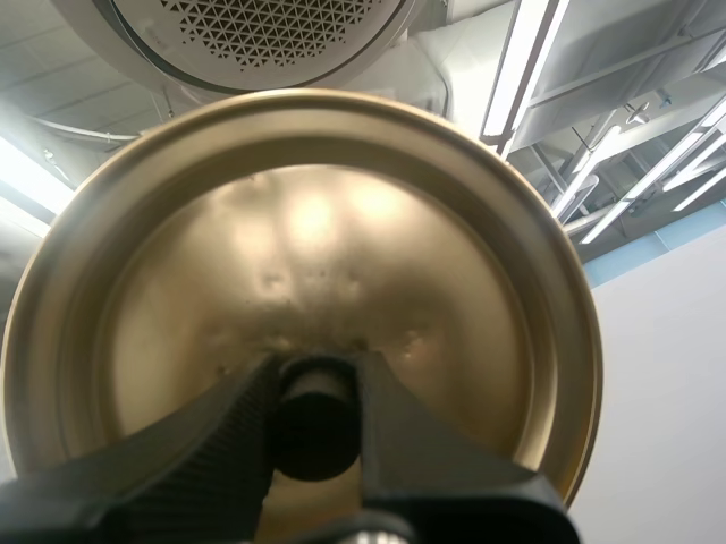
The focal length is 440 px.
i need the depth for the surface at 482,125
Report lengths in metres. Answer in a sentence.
Along the camera's viewing axis, the surface at 482,125 is 2.10 m out.
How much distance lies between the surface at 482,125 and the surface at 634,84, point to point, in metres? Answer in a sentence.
The vector from the surface at 482,125 to the surface at 634,84 has a length of 1.07 m.
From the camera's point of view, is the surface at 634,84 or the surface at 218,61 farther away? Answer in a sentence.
Checking the surface at 218,61 against the surface at 634,84, the farther from the camera turns out to be the surface at 634,84.
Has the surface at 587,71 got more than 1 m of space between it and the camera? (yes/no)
Yes.
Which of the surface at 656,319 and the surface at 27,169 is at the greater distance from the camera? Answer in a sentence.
Comparing how far the surface at 656,319 and the surface at 27,169 are from the camera, the farther is the surface at 27,169.
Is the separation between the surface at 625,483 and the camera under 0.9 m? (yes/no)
Yes.
